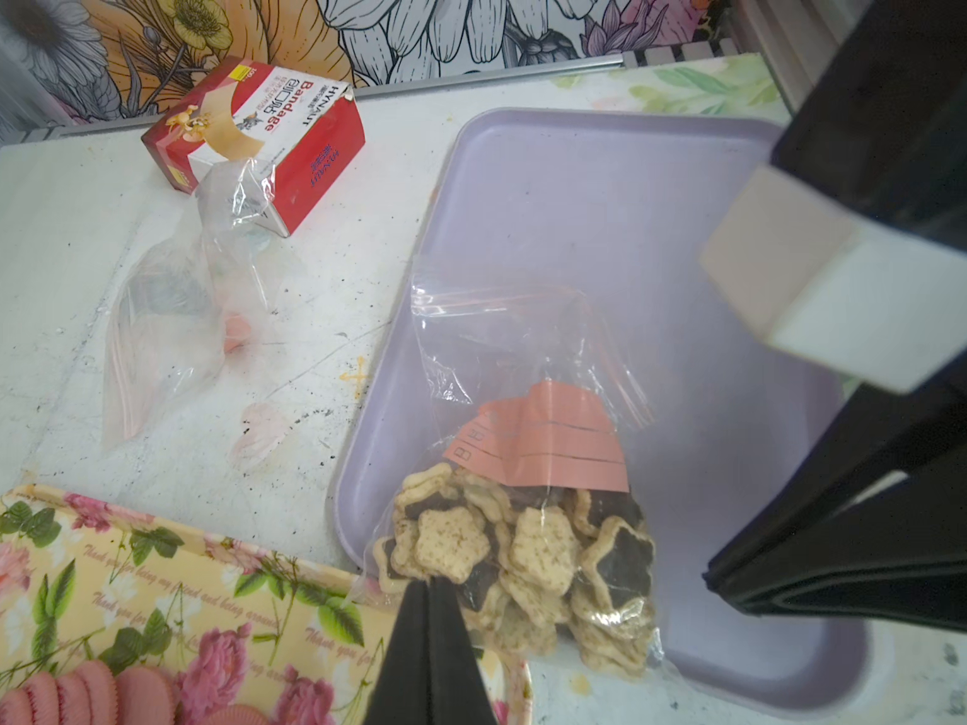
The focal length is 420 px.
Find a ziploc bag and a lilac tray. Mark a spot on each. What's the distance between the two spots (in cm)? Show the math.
Ziploc bag: at (515, 510), depth ≈ 17.0 cm
Lilac tray: at (594, 198), depth ≈ 28.2 cm
Offset across the image ≈ 17.5 cm
Depth offset = 28.2 - 17.0 = 11.2 cm
Straight-line distance = √(offset across the image² + depth offset²) = √(17.5² + 11.2²) = 20.8 cm
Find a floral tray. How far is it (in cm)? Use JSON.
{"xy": [77, 579], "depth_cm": 22.4}
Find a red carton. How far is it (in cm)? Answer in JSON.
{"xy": [279, 116], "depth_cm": 31.0}
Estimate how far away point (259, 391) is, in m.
0.261
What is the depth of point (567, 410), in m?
0.177
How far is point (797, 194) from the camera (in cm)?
6.7
